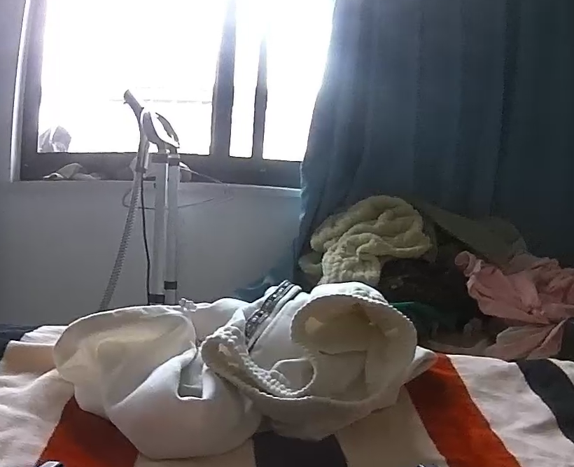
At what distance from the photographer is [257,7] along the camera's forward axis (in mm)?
1969

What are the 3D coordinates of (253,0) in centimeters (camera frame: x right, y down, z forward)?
(-11.3, -94.8, 196.6)

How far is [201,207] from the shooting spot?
6.092 ft

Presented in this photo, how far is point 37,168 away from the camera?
6.130ft

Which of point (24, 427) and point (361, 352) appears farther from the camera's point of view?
point (361, 352)

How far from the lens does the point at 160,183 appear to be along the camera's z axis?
5.810 ft

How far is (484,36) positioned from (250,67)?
919 mm

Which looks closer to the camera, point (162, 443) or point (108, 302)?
point (162, 443)

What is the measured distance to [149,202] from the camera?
70.51 inches

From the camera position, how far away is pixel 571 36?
1.930m

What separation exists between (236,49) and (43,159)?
85.5 centimetres

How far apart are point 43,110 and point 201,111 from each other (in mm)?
628

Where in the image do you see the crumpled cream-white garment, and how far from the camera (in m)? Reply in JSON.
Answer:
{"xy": [236, 373], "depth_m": 0.511}

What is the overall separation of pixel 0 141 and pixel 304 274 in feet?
4.027

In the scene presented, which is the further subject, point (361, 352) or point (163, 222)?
point (163, 222)

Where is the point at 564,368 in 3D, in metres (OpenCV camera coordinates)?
(0.466, 0.200, 0.765)

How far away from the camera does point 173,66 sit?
1971 millimetres

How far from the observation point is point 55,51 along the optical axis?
1.887 metres
